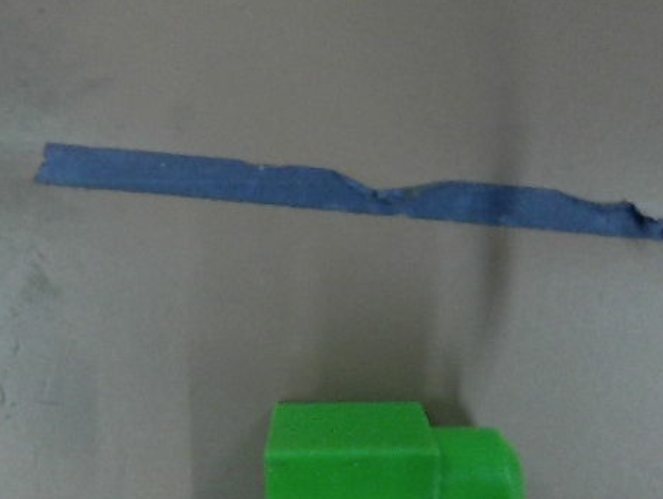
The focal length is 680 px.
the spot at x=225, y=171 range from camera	0.167 m
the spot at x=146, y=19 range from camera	0.163 m
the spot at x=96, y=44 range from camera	0.164 m
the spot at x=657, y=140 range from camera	0.167 m
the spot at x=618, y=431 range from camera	0.175 m
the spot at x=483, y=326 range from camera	0.172 m
